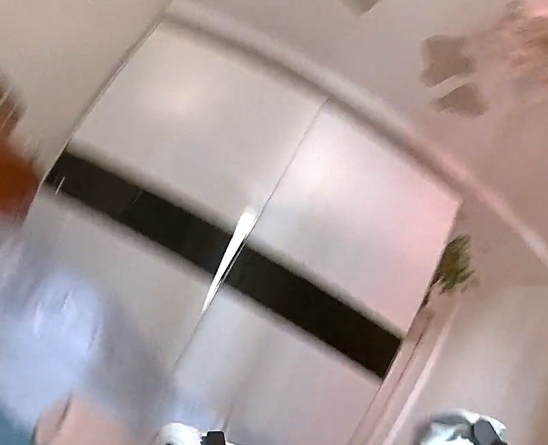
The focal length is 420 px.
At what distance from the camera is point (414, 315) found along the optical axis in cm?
220.4

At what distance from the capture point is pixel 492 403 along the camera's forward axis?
226.0 centimetres

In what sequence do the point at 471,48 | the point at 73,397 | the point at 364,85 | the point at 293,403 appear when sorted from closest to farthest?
1. the point at 73,397
2. the point at 471,48
3. the point at 293,403
4. the point at 364,85

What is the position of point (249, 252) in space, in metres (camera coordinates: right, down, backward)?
(-0.121, 0.148, -2.077)

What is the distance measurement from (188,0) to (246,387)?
2239 millimetres

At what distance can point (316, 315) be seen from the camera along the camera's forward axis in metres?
2.081

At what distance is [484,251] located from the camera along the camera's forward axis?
8.840ft

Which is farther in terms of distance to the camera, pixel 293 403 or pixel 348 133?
pixel 348 133

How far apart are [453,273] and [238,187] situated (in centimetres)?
139.5

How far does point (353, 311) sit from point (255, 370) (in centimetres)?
60.4

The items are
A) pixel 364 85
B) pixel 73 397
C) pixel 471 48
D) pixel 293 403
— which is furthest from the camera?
pixel 364 85

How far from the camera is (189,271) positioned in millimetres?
1992

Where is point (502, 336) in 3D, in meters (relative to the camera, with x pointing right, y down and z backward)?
(1.635, 0.664, -2.529)

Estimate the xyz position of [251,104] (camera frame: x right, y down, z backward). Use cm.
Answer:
(-10.3, -66.8, -227.2)

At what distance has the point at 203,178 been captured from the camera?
211.0 cm

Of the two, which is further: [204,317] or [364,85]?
[364,85]

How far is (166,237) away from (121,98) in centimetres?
84.4

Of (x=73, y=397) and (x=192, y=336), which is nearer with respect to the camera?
(x=73, y=397)

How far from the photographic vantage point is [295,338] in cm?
203.6

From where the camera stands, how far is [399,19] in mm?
1784

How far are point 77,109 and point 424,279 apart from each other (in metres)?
2.093

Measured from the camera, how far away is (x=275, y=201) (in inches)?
85.24

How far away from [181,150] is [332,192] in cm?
82.5
